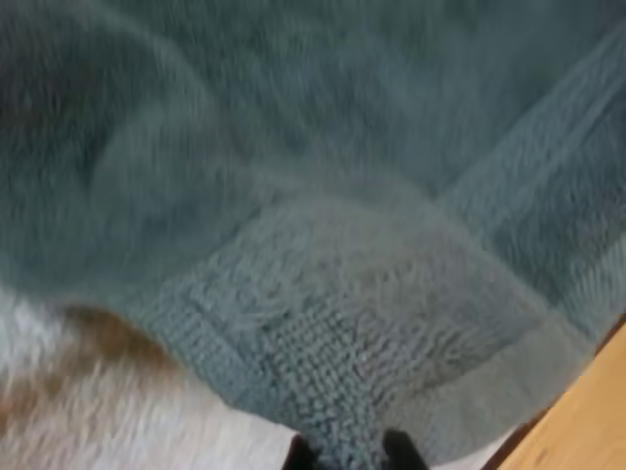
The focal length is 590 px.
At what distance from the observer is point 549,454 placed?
0.910 feet
